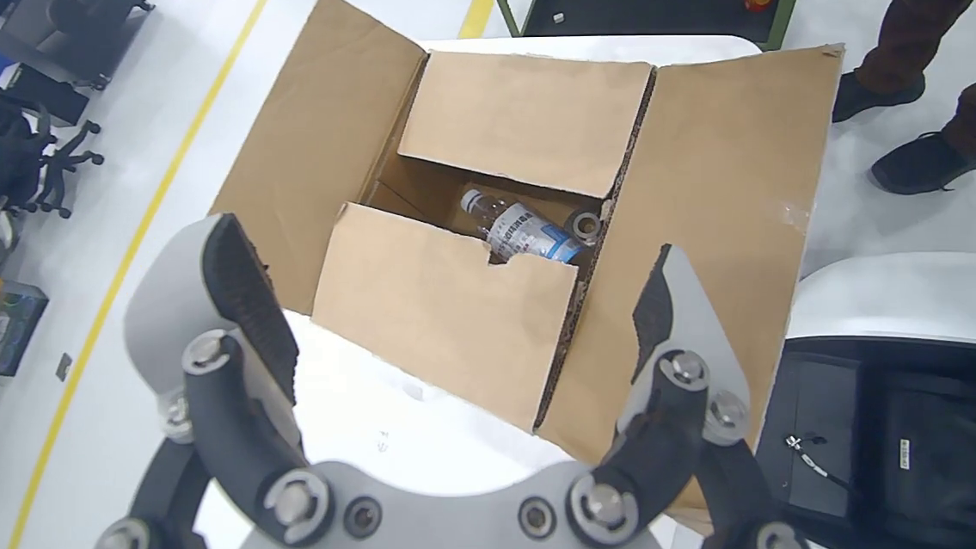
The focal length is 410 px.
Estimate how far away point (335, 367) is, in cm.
55.1
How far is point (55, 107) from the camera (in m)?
2.667
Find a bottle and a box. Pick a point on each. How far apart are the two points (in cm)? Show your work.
Bottle: pixel (510, 228), depth ≈ 44.1 cm
Box: pixel (365, 146), depth ≈ 42.4 cm
Offset across the image ≈ 17.3 cm
Depth offset = 44.1 - 42.4 = 1.7 cm
Distance = √(offset across the image² + depth offset²) = √(17.3² + 1.7²) = 17.4 cm
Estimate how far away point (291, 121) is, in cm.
39.8
